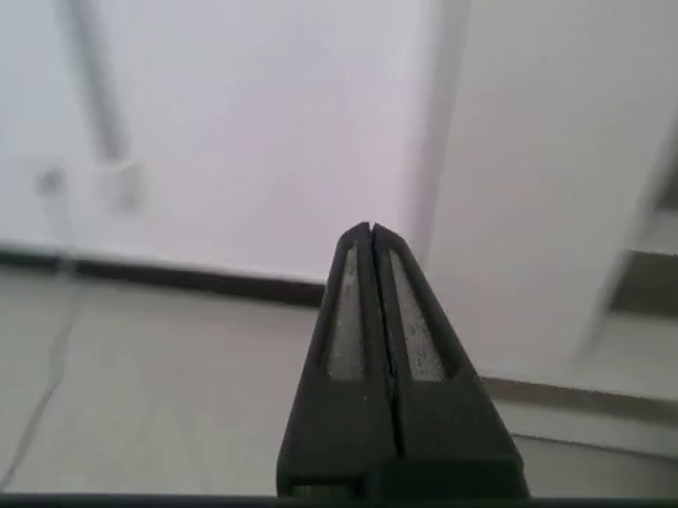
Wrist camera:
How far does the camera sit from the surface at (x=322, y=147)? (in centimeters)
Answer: 66.4 centimeters
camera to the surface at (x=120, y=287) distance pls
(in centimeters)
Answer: 81.7 centimeters
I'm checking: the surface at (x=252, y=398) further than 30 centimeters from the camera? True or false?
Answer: true
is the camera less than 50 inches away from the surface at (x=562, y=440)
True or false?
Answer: true
